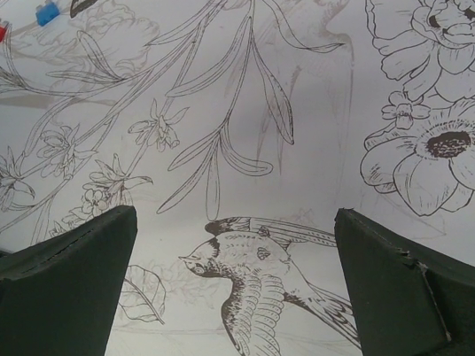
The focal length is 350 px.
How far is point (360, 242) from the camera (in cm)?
12.0
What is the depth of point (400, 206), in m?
0.20
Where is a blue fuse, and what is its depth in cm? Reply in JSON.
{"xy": [47, 11], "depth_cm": 28.1}
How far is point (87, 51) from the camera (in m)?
0.27
